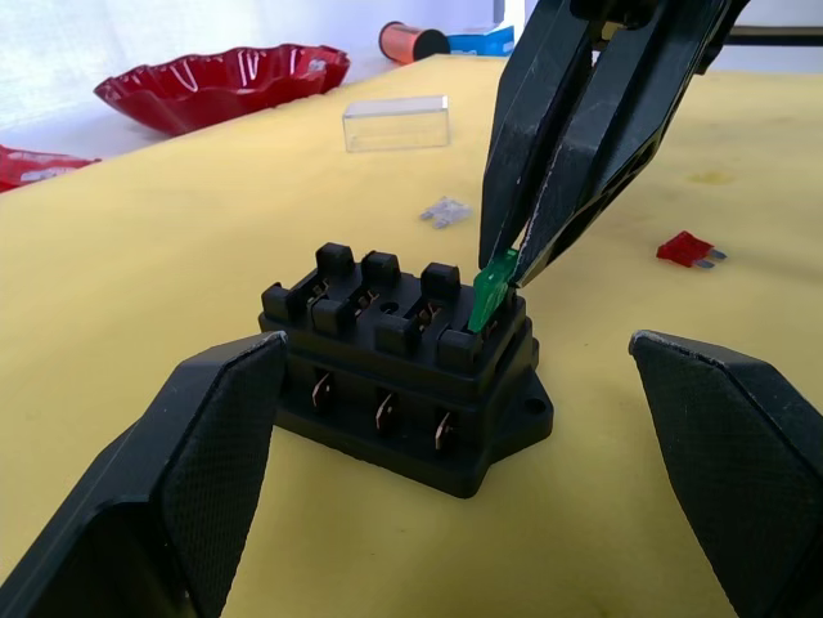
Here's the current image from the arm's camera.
Depth of the fuse box from the viewer (inches)? Return JSON.
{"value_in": 4.7}

From this vantage point, how far off is the green fuse (inches)? Return JSON.
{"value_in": 4.5}

To grasp the fuse box, what opening width is needed (inches)? Return JSON.
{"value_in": 2.1}

